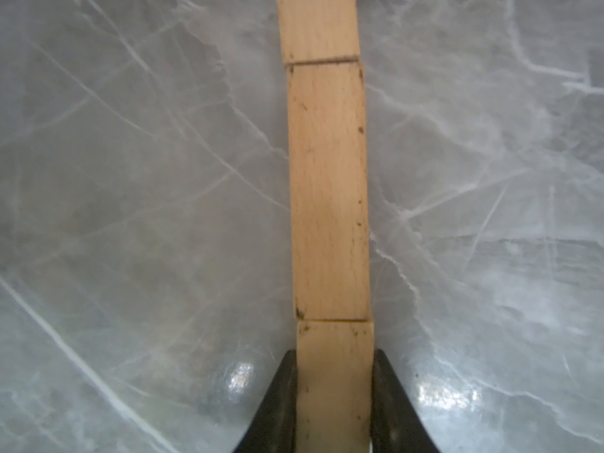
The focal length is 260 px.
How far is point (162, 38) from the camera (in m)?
0.097
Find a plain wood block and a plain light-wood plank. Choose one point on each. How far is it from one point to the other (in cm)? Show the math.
Plain wood block: pixel (335, 345), depth ≈ 8.3 cm
Plain light-wood plank: pixel (317, 12), depth ≈ 8.1 cm
Difference in the image plane ≈ 9.7 cm
Depth difference = 8.3 - 8.1 = 0.2 cm
Total distance = √(difference in the image plane² + depth difference²) = √(9.7² + 0.2²) = 9.7 cm
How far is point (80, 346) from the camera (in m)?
0.101
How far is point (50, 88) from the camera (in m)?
0.099
